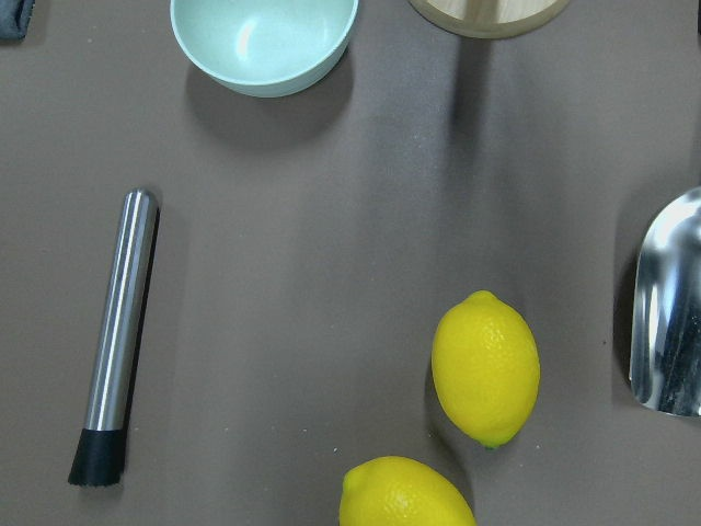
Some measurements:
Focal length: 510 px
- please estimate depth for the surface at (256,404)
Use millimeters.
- About 356 mm.
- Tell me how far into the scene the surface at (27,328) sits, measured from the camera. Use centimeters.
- Close to 38.1 cm.
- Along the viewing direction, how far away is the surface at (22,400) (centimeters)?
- Roughly 37.1 cm.
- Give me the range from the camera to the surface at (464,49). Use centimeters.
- About 39.6 cm.
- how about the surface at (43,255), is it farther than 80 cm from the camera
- no
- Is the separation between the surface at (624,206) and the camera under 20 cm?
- no
